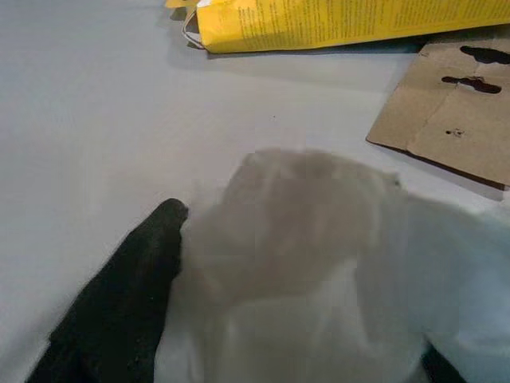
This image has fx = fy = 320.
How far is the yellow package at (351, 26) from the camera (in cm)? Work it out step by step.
True size ≈ 12.6 cm
Edge pixels: (198, 26), (482, 26)
Size in pixels = 482 - 198 = 284 px
Distance from the camera = focal length * true size / size in pixels = 320 * 12.6 / 284 = 14.2 cm
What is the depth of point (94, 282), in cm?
6.7
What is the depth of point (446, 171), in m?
0.111
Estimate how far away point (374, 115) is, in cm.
13.2
